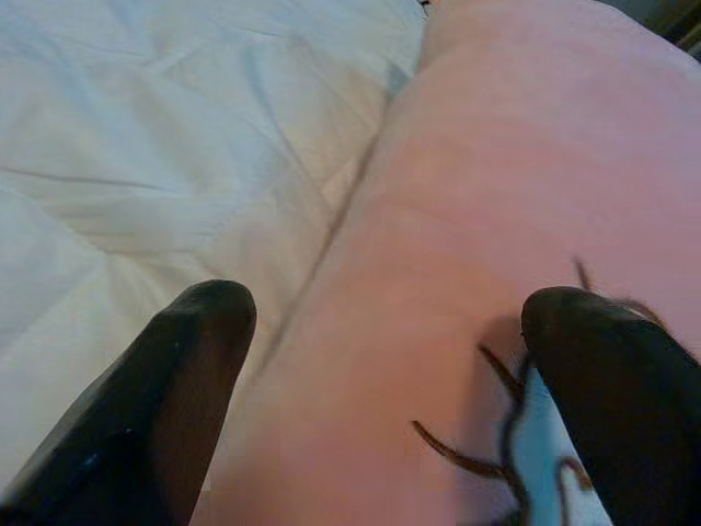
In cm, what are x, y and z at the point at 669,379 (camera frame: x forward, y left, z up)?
(6.4, -4.6, -1.7)

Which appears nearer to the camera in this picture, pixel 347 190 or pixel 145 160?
pixel 145 160

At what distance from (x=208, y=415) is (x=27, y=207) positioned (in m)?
0.161

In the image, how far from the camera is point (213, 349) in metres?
0.079

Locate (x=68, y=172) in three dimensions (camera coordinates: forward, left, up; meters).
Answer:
(0.197, 0.130, 0.041)

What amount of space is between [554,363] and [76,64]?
27.0 centimetres

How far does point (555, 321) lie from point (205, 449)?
0.071m

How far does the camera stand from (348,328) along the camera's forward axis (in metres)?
0.119

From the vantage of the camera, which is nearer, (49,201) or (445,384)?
(445,384)

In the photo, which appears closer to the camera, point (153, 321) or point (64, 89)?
point (153, 321)

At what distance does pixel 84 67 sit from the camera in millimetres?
234

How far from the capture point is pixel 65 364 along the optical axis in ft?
0.526

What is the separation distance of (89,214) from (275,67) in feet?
0.594

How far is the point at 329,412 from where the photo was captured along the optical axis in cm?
10.5

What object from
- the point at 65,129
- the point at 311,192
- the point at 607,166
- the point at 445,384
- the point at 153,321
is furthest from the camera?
the point at 311,192

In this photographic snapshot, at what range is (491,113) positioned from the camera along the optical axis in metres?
0.179

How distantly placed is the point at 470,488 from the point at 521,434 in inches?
0.68

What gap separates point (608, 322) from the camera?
77mm

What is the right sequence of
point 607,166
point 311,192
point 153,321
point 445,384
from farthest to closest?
point 311,192, point 607,166, point 445,384, point 153,321

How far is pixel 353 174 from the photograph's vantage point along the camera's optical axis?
28.8cm

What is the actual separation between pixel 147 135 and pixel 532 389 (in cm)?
21.8

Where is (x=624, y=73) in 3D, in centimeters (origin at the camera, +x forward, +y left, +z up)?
(21.5, -13.4, 9.3)

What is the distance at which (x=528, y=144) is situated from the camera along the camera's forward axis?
0.532 ft
